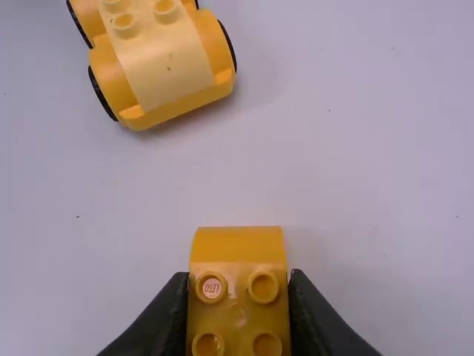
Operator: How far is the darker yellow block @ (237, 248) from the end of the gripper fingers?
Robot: Estimated at 1.6cm.
